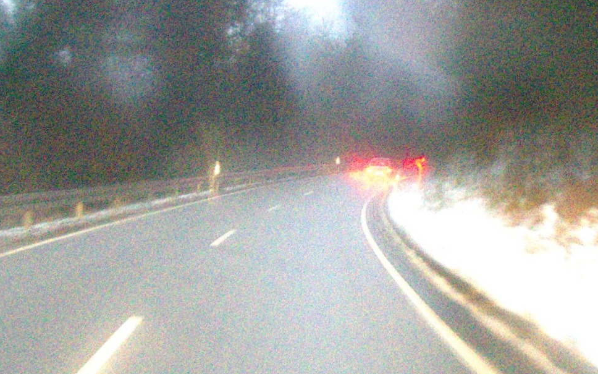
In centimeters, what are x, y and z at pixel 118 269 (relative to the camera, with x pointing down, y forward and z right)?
(103, 1325, -239)

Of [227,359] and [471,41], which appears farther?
[471,41]

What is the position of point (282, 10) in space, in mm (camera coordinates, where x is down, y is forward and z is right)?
(-11954, 70768, -1210)

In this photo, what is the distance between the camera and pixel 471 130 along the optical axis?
104ft

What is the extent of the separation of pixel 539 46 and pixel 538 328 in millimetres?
21232

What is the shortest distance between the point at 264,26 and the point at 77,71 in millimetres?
23326

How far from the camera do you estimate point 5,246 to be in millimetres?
15624

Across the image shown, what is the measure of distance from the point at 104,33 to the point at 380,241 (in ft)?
92.3

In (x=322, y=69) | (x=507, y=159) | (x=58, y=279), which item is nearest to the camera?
(x=58, y=279)

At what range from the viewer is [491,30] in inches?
1497

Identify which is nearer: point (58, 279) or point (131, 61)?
point (58, 279)

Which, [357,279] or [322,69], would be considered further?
[322,69]

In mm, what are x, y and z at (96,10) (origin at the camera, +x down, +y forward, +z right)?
(-7648, 45356, -9254)

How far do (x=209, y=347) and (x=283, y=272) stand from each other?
216 inches

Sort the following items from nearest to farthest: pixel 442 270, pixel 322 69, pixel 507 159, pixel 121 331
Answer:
pixel 121 331
pixel 442 270
pixel 507 159
pixel 322 69

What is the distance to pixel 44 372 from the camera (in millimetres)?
7087

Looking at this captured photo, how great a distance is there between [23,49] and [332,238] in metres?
28.0

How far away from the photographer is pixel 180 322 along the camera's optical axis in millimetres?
9227

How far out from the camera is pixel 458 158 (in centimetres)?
3211

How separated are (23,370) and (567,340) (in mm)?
4223

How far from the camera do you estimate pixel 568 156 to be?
57.7 ft

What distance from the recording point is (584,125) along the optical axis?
64.3ft

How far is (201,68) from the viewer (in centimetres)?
5490
